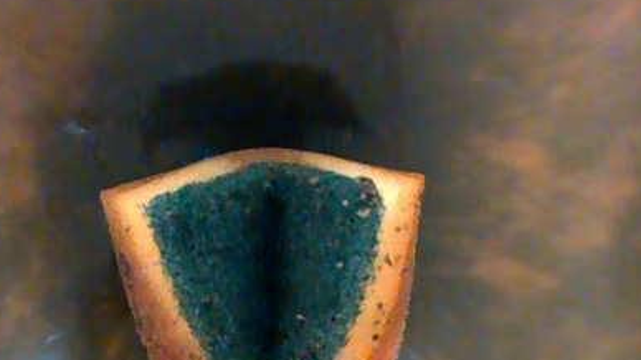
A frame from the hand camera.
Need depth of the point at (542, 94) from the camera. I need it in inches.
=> Approximately 4.8 in.
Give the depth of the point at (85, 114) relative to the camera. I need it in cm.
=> Approximately 10.7 cm.
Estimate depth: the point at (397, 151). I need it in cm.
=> Approximately 11.7 cm.
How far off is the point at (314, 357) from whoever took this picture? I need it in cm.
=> Approximately 7.8 cm.
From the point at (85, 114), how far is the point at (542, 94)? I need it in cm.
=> Approximately 9.6 cm.
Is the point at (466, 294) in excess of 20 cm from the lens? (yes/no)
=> No.
